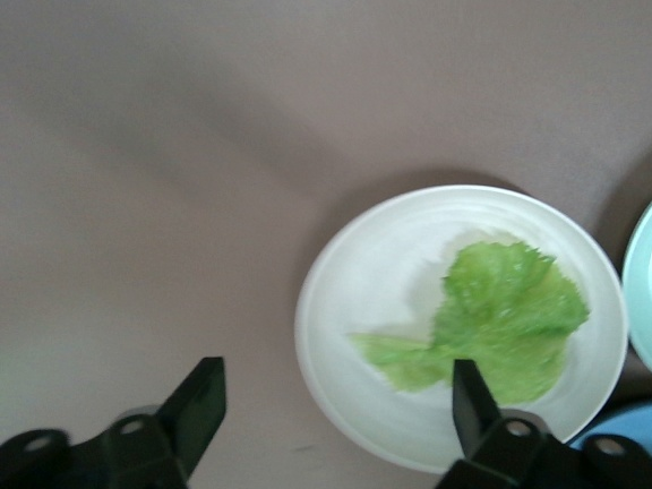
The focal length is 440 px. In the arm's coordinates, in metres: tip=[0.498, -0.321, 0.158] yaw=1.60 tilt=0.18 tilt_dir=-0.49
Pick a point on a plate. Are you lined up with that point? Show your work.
Plate: pixel (362, 320)
Going straight down, the gripper lands at: (370, 255)
Error right in the image ≈ -0.008 m
Error up in the image ≈ -0.053 m
Image right, in the arm's axes = (cos(yaw), sin(yaw)) = (cos(1.60), sin(1.60)) = (-0.029, 1.000)
Image up, in the arm's axes = (-sin(yaw), cos(yaw)) = (-1.000, -0.029)
Move = error right × image right + error up × image up = -0.008 × (-0.029, 1.000) + (-0.053) × (-1.000, -0.029) = (0.053, -0.006) m
Target = tip + move = (0.498, -0.321) + (0.053, -0.006) = (0.551, -0.327) m
Distance to move = √(0.053² + (-0.006)²) = 0.053 m
Lined up (within 0.02 m)? 0.053 ≥ 0.02, so no
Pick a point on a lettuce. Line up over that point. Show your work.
Lettuce: pixel (498, 312)
Going straight down, the gripper lands at: (370, 255)
Error right in the image ≈ 0.092 m
Error up in the image ≈ -0.041 m
Image right, in the arm's axes = (cos(yaw), sin(yaw)) = (cos(1.60), sin(1.60)) = (-0.029, 1.000)
Image up, in the arm's axes = (-sin(yaw), cos(yaw)) = (-1.000, -0.029)
Move = error right × image right + error up × image up = 0.092 × (-0.029, 1.000) + (-0.041) × (-1.000, -0.029) = (0.038, 0.093) m
Target = tip + move = (0.498, -0.321) + (0.038, 0.093) = (0.536, -0.228) m
Distance to move = √(0.038² + 0.093²) = 0.100 m
Lined up already (within 0.02 m)? 0.100 ≥ 0.02, so no
